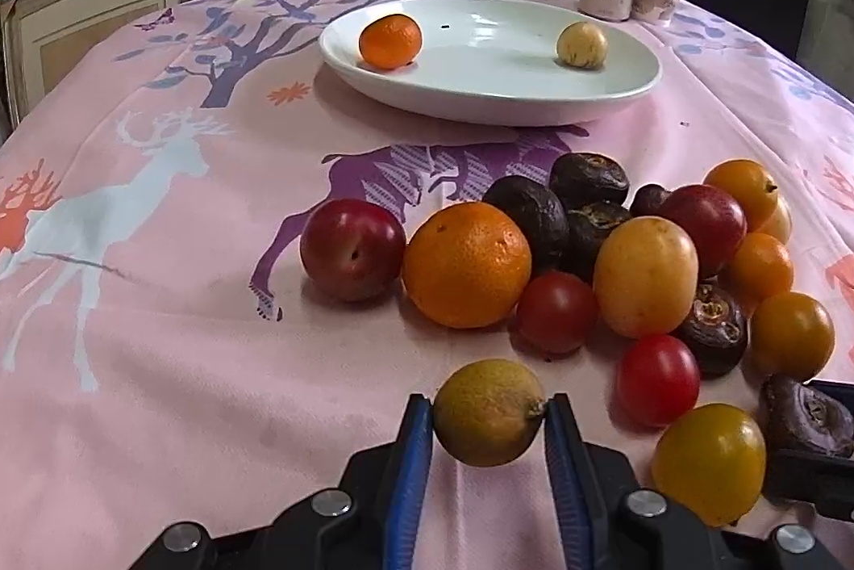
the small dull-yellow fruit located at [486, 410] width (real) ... 2.9 centimetres.
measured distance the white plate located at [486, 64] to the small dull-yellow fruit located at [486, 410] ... 32.0 centimetres.
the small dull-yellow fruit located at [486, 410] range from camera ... 11.5 centimetres.
